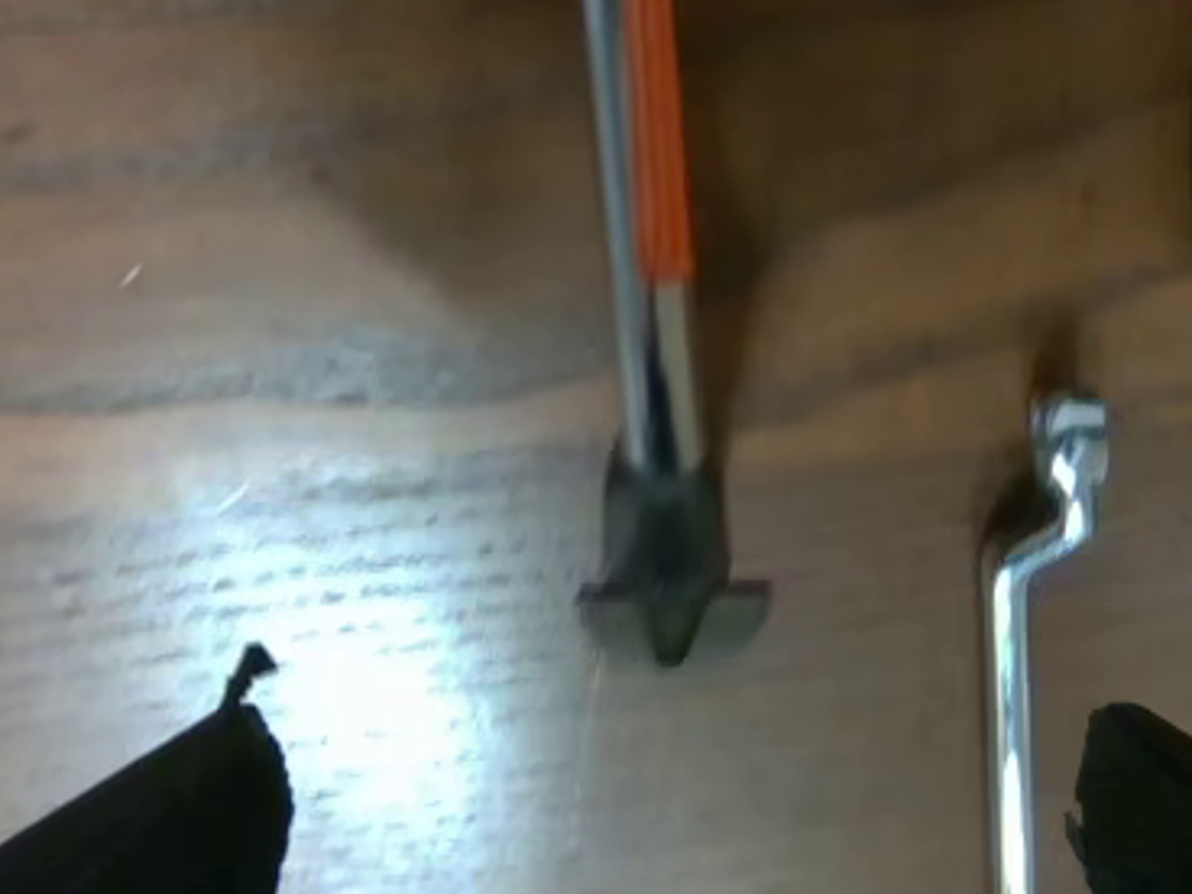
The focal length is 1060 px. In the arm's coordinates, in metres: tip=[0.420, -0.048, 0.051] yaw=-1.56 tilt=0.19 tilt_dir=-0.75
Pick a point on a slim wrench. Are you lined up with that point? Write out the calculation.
Slim wrench: pixel (1067, 422)
Spot straight below the gripper: (621, 533)
Gap right in the image ≈ 0.060 m
Gap up in the image ≈ 0.017 m
Image right, in the arm's axes = (cos(yaw), sin(yaw)) = (cos(-1.56), sin(-1.56)) = (0.011, -1.000)
Image up, in the arm's axes = (-sin(yaw), cos(yaw)) = (1.000, 0.011)
Move = gap right * image right + gap up * image up = 0.060 * (0.011, -1.000) + 0.017 * (1.000, 0.011) = (0.018, -0.060) m
New position = tip + move = (0.420, -0.048) + (0.018, -0.060) = (0.438, -0.108) m
Distance to move = sqrt(0.018^2 + (-0.060)^2) = 0.063 m
Lined up (within 0.02 m)? 0.063 >= 0.02, so no
